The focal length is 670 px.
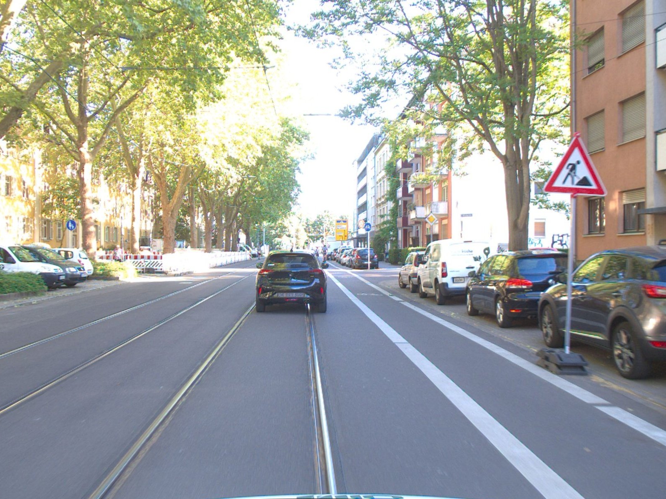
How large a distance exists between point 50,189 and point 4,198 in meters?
9.22

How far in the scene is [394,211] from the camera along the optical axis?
2926 inches

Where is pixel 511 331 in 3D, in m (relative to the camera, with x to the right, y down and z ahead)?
(3.35, 1.46, 12.75)

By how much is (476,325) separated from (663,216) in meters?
9.70

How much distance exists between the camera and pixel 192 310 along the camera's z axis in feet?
54.3

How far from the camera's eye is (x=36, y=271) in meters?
23.6

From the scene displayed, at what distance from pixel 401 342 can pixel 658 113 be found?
13.8 m

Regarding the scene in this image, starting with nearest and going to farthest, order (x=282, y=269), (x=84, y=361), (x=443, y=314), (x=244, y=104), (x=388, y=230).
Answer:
(x=84, y=361)
(x=282, y=269)
(x=443, y=314)
(x=244, y=104)
(x=388, y=230)

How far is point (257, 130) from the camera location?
1760 inches

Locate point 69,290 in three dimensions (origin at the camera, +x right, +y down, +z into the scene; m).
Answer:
(-9.82, 1.46, 24.79)

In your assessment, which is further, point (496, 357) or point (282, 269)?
point (282, 269)

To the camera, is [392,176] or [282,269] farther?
[392,176]

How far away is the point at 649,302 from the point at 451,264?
10.8 meters

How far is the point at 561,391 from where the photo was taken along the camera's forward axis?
24.6 feet

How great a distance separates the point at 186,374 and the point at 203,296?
42.7ft

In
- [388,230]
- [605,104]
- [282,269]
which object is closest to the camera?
[282,269]

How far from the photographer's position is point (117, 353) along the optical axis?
9.70m

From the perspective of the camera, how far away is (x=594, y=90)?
82.1 ft

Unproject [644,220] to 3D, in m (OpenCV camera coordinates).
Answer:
(10.16, -0.92, 22.23)

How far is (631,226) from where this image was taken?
23269 millimetres

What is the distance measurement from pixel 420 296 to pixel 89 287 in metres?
13.3

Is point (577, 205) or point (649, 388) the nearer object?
point (649, 388)

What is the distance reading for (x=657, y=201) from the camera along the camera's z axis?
802 inches
